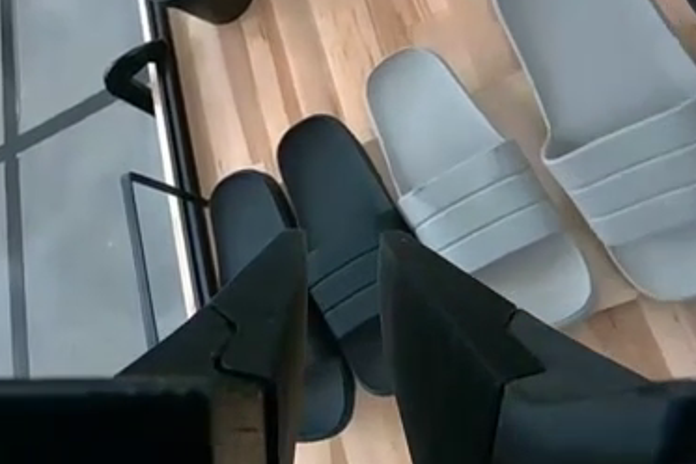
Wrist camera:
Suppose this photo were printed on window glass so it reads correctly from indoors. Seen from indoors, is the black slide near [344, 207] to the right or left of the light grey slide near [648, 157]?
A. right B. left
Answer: B
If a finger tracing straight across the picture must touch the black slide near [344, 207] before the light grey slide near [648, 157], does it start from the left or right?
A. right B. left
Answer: B
